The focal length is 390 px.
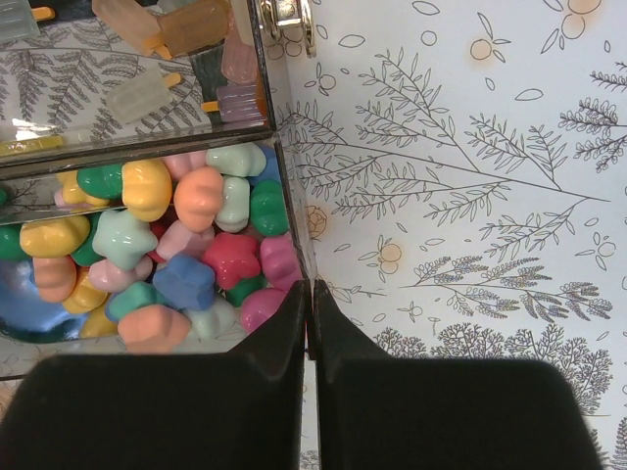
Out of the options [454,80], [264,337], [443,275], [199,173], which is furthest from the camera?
[443,275]

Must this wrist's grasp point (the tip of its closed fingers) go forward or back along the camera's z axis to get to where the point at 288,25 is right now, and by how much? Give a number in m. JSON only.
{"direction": "back", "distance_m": 0.020}

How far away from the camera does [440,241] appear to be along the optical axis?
0.621 ft

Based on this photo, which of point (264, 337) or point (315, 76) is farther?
point (315, 76)

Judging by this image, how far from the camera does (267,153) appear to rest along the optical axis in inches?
6.07

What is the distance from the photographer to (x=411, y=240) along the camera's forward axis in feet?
0.62

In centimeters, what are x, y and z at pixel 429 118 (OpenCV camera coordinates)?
(5.1, -5.3, 16.9)

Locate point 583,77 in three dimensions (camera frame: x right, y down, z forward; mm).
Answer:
(115, -69, 162)

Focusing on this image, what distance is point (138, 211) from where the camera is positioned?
0.14m

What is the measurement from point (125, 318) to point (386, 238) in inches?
4.73

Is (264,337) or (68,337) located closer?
(264,337)

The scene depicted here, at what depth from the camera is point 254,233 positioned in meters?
0.16

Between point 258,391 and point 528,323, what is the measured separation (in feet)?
0.67

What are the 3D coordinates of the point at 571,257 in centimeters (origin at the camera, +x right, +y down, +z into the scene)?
(12.9, 0.9, 19.0)

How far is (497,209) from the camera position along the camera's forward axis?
7.20 inches

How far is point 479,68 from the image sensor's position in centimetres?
16.2

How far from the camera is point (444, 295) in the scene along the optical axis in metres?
0.20

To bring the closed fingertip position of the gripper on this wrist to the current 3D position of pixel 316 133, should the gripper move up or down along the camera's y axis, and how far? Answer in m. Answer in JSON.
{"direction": "up", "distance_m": 0.067}

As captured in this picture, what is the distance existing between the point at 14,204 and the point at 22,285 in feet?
0.15

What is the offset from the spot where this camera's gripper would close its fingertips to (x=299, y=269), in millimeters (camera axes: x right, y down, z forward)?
(-4, -7, 0)

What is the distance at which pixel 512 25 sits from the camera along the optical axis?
15.6 centimetres

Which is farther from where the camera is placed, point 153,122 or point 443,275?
point 443,275

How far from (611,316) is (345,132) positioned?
0.17 meters

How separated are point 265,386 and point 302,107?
0.15 metres

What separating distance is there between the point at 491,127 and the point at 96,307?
0.19 metres

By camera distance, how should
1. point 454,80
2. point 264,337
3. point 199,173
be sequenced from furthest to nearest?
point 454,80, point 199,173, point 264,337

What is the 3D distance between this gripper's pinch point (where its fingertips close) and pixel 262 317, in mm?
22
